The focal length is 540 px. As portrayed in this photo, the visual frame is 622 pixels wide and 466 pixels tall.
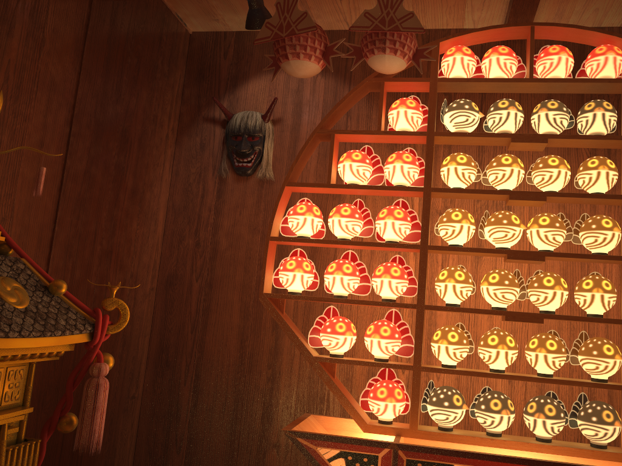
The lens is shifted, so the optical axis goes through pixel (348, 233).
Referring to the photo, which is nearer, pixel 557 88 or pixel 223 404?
pixel 557 88

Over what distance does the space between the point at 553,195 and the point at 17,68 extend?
6.30 ft

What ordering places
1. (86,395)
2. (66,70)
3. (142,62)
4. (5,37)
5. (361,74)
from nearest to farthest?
1. (86,395)
2. (5,37)
3. (66,70)
4. (142,62)
5. (361,74)

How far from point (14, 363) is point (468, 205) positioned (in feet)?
6.49

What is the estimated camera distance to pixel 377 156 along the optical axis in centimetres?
218

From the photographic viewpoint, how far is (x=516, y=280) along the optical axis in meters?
1.94

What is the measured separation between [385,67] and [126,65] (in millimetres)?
1271

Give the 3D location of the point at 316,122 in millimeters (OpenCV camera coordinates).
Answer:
(-170, -582, 2817)

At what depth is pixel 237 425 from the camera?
262 cm

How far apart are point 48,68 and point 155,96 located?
74 centimetres

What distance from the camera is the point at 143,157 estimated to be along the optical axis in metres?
2.61

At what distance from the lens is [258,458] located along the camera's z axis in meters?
2.58

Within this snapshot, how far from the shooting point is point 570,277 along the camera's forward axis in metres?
2.49

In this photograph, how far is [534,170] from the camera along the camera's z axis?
2.01m

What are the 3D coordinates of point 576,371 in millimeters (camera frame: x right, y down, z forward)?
(1028, 623, 2419)

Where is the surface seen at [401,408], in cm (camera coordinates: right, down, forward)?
(19, 63, 194)

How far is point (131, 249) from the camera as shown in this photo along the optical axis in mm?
2560

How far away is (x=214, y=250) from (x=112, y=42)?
1082 mm

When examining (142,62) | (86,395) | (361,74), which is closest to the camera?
(86,395)

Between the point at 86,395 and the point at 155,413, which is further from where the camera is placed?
the point at 155,413

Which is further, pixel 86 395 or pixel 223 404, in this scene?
pixel 223 404

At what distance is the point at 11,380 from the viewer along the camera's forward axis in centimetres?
129

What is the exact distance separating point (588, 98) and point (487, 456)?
1.79m
